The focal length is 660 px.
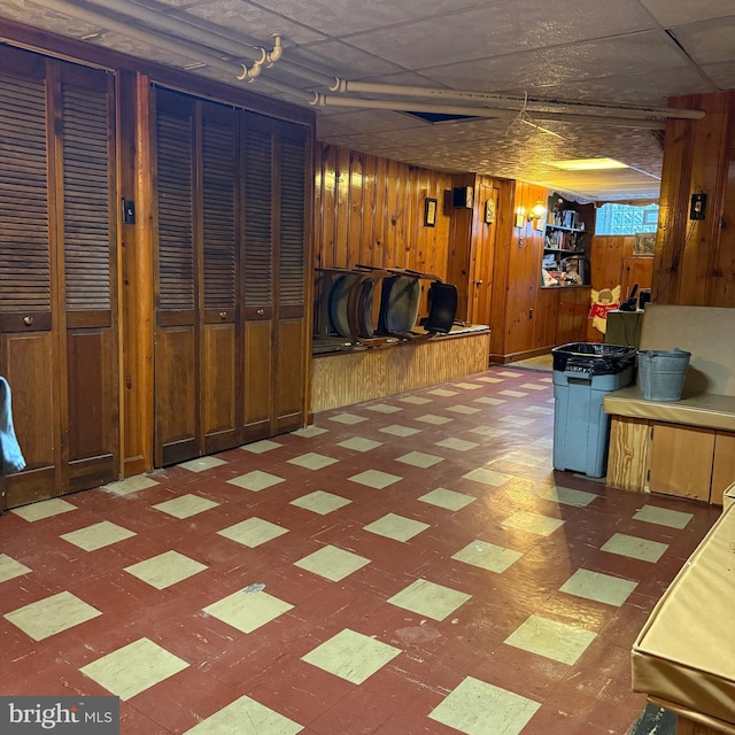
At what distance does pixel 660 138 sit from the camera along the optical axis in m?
5.23

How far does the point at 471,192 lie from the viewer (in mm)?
8289

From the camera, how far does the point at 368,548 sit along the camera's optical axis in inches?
124

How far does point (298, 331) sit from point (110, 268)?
65.5 inches

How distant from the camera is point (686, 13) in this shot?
2.96m

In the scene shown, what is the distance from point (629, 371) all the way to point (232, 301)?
2.79 metres

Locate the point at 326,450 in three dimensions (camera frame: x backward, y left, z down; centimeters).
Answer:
(-477, 29, 60)

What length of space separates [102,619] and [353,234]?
526 cm

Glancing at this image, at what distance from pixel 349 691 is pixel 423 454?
9.00 feet

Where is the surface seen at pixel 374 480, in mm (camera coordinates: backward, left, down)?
(-4152, -47, 711)

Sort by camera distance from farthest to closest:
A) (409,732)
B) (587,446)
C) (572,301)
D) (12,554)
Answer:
(572,301)
(587,446)
(12,554)
(409,732)

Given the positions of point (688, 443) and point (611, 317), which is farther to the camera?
point (611, 317)

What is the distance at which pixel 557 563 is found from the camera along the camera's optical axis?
10.1ft

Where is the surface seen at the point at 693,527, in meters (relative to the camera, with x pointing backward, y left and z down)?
(-3.53, -1.74, 0.86)

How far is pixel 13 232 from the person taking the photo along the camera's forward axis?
3.38m

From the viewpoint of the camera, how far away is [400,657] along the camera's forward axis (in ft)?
7.49

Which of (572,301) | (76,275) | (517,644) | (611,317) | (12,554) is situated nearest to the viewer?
(517,644)

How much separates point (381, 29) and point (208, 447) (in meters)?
2.81

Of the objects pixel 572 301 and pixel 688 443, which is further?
pixel 572 301

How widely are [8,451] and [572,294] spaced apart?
9.81 meters

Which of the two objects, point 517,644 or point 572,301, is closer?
point 517,644

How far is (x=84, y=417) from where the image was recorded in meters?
3.81

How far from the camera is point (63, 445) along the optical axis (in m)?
3.72
